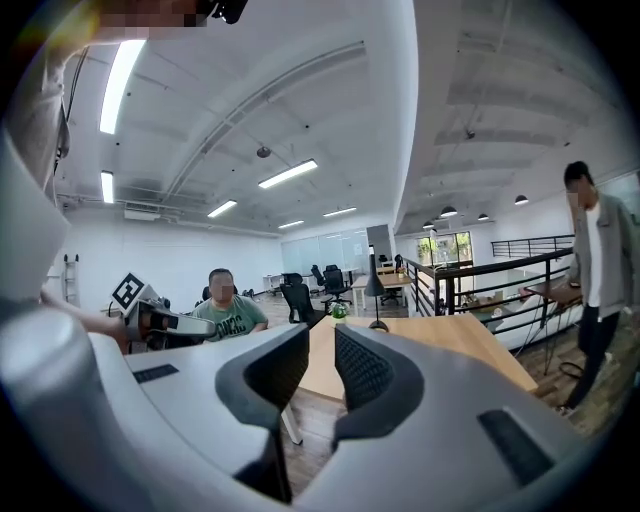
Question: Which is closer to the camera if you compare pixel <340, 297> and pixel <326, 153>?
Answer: Pixel <326, 153>.

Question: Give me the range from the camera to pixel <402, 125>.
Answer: 3.9 ft.

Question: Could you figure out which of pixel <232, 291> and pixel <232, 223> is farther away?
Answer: Pixel <232, 223>.

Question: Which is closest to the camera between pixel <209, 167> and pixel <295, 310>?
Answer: Pixel <295, 310>.

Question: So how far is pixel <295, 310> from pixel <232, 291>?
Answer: 3.6 ft.

